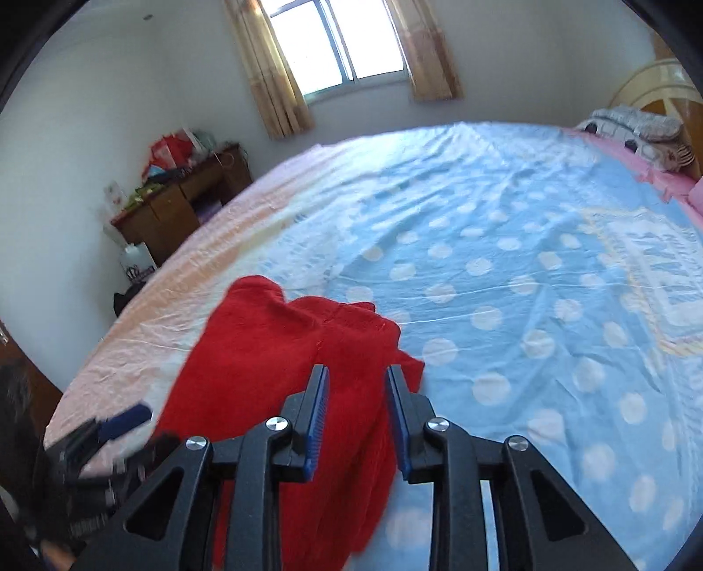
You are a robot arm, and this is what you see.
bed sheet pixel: <505, 272>
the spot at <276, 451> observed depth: 7 cm.
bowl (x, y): Can't see any bowl.
